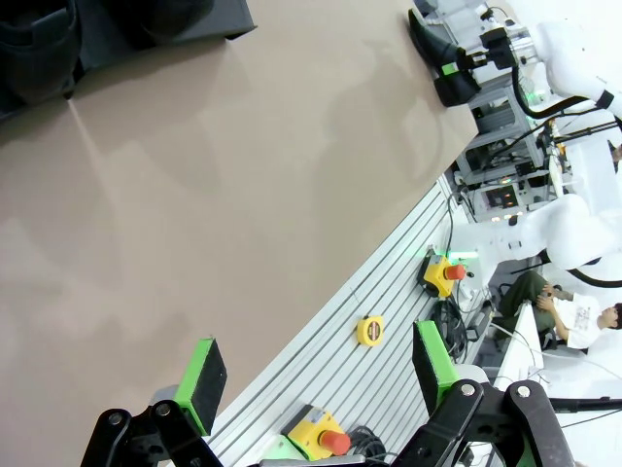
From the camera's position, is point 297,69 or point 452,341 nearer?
point 297,69

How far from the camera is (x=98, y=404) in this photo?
0.264 meters

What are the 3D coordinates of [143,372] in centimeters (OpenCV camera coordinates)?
(-16.4, 12.9, 29.9)

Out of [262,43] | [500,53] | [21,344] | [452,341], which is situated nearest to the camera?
[21,344]

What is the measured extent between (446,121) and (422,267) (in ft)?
1.201

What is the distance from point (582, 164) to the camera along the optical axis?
219.4cm

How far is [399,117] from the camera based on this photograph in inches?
25.39

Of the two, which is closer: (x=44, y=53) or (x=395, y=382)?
(x=44, y=53)

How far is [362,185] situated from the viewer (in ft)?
1.775

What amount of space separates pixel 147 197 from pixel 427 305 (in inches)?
28.47

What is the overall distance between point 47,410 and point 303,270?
336 mm

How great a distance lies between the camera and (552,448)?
0.068 meters

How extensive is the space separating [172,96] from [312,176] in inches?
8.36

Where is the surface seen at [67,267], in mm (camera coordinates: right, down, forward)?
(-224, 25, 268)

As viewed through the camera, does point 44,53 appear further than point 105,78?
No

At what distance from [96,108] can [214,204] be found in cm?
16.9

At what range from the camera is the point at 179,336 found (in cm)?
33.1

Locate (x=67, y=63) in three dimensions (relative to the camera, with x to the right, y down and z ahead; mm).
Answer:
(-173, -124, 184)

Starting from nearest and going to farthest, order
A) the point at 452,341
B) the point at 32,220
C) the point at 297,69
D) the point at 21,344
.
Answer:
the point at 21,344 → the point at 32,220 → the point at 297,69 → the point at 452,341

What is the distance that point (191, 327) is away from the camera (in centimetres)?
34.1

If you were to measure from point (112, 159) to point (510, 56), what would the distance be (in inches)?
29.94

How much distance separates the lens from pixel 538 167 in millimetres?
2165

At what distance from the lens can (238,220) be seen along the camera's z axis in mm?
394
